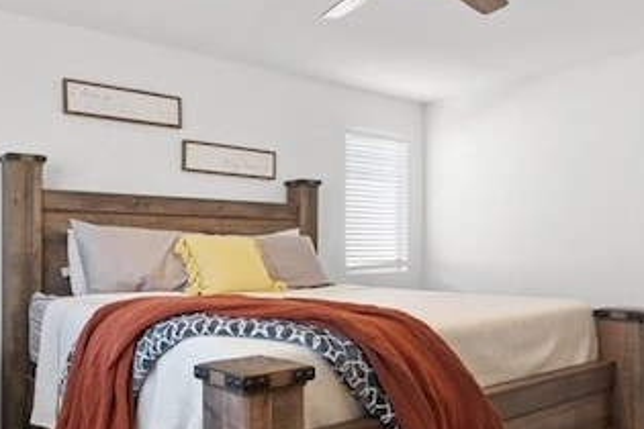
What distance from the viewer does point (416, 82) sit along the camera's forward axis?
15.8ft

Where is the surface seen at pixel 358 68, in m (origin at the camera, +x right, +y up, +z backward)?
(0.24, 1.04, -4.44)

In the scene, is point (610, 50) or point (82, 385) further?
point (610, 50)

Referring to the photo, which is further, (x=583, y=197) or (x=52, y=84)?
(x=583, y=197)

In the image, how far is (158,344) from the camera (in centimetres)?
169

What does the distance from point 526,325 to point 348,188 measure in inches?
110

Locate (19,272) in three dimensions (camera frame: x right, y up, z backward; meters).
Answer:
(-1.59, -0.31, -2.99)

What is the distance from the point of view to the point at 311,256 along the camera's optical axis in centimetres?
375

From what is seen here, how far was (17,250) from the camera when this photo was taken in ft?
9.83

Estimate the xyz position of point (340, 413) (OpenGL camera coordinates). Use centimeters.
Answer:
(4, -51, -151)

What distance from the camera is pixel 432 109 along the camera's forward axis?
5.47 meters

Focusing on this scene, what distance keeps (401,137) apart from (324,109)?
2.96 feet

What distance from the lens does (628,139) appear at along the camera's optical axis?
4.22 metres

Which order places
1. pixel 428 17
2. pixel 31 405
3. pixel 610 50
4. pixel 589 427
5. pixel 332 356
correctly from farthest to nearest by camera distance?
pixel 610 50 → pixel 428 17 → pixel 31 405 → pixel 589 427 → pixel 332 356

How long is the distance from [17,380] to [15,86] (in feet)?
5.20

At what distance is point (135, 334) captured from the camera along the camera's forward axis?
5.79ft

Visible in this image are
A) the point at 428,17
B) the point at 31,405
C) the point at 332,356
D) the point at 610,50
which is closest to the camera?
the point at 332,356

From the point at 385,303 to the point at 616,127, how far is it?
2508mm

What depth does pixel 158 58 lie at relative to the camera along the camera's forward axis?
148 inches

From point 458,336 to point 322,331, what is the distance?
1.87 ft

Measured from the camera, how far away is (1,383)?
2975 millimetres

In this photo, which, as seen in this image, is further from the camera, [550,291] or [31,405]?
[550,291]

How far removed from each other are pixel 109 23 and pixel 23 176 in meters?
1.02
